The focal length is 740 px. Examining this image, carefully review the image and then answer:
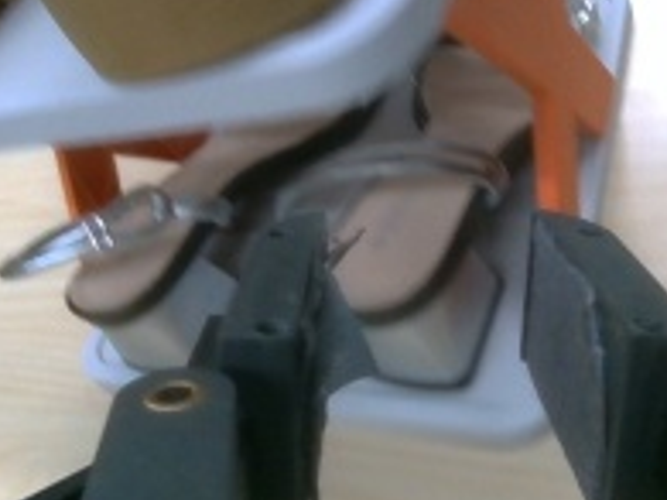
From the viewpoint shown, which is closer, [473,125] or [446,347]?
[446,347]

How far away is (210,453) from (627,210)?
27.9 cm

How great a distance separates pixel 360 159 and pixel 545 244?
0.650 feet

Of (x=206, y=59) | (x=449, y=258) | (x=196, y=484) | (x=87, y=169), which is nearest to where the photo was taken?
(x=196, y=484)

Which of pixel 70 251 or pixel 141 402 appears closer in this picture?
pixel 141 402

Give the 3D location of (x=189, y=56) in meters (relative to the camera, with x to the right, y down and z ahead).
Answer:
(-0.029, -0.040, 0.152)

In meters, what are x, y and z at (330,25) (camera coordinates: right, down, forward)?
(-0.001, -0.045, 0.148)

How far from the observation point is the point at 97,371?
362 mm

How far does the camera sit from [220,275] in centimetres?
34.3

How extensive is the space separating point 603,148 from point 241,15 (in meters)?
0.223

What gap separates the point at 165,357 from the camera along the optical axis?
0.330m

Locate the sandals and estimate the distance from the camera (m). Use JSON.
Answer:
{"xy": [391, 241], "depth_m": 0.258}

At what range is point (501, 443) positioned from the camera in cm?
26.2

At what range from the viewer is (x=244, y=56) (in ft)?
0.499

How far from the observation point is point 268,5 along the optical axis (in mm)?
145

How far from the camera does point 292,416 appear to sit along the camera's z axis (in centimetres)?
7.8

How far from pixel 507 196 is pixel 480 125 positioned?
3.4cm

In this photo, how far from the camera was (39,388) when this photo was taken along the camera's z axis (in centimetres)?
39.1
